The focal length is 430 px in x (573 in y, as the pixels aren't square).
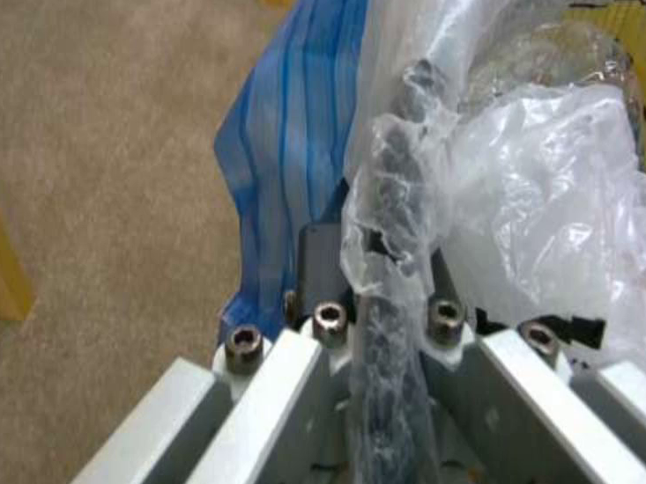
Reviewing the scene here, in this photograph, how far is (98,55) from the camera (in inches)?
29.19

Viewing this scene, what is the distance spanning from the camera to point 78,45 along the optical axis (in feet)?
2.451

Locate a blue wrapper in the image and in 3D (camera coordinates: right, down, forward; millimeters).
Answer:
(285, 135), at (-13, -28, 151)

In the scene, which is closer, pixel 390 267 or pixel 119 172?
pixel 390 267

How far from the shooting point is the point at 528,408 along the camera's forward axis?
0.075 m

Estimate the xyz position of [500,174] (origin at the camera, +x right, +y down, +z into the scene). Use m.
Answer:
(0.047, -0.014, 0.115)

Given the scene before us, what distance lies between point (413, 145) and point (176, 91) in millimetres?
714

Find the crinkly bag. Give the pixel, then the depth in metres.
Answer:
(515, 188), 0.114 metres

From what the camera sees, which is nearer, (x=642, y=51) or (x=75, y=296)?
(x=642, y=51)

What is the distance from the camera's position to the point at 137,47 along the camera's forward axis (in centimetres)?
77.0

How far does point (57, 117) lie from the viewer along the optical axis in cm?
65.2

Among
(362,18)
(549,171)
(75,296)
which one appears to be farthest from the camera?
(75,296)

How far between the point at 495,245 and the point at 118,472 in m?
0.094

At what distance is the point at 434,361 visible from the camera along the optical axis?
0.303ft

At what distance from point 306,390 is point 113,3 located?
930 mm

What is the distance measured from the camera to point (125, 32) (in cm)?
78.6

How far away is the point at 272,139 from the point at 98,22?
804 mm

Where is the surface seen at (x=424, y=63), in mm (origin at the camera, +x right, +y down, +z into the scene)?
(21, -28, 89)

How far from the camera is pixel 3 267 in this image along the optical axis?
0.433 m
